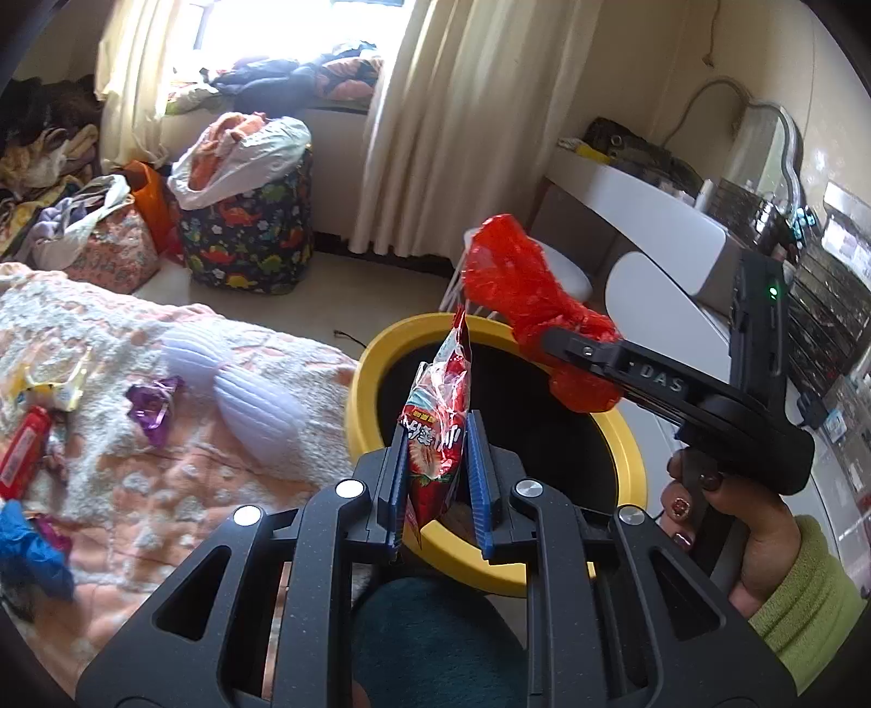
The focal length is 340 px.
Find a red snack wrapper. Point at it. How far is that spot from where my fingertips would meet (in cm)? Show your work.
Where the fingertips would meet: at (434, 434), depth ≈ 13.1 cm
Red snack wrapper: at (439, 430), depth ≈ 10.8 cm
Ahead = object depth - fingertip depth = 10.8 - 13.1 = -2.3 cm
Right of the fingertips ≈ 0.2 cm
Down from the fingertips ≈ -0.7 cm
Straight-line distance = sqrt(ahead^2 + right^2 + down^2) = sqrt((-2.3)^2 + 0.2^2 + (-0.7)^2) = 2.4 cm
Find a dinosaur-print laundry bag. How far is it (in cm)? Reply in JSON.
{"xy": [245, 239], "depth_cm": 90.1}
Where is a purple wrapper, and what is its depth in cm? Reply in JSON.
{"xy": [152, 402], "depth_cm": 16.9}
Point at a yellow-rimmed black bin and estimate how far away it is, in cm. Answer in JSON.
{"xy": [375, 348], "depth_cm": 25.4}
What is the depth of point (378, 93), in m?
0.883
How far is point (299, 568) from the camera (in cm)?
4.9
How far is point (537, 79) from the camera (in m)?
0.838
